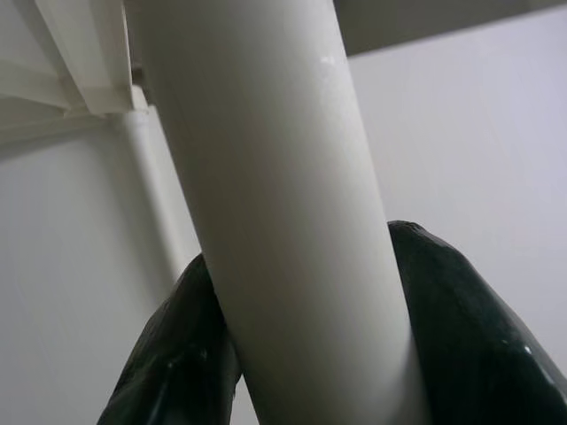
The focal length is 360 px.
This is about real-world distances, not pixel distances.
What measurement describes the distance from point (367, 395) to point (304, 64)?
5.6 centimetres

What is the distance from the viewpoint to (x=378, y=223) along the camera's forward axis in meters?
0.063

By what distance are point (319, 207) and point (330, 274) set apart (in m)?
0.011

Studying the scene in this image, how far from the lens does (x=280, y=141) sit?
0.056 metres

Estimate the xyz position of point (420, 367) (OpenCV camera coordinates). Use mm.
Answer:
(25, 29, 66)

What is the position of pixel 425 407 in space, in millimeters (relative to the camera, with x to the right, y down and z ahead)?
(25, 36, 64)

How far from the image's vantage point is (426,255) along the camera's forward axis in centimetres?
6.8

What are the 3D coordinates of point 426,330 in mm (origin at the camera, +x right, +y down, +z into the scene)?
(26, 23, 66)

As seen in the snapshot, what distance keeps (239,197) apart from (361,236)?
0.070 feet

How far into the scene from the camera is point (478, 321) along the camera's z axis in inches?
2.24

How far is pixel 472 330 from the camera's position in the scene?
5.7cm

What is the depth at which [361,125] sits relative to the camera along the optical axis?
2.54 inches

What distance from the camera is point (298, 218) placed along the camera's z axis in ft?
0.186

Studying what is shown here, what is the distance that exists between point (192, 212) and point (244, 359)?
0.029m

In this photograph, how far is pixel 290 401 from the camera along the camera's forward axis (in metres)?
0.063

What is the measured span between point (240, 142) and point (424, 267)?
41 millimetres

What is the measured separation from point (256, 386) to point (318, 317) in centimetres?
2.2

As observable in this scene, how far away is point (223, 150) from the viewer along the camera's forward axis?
5.7cm
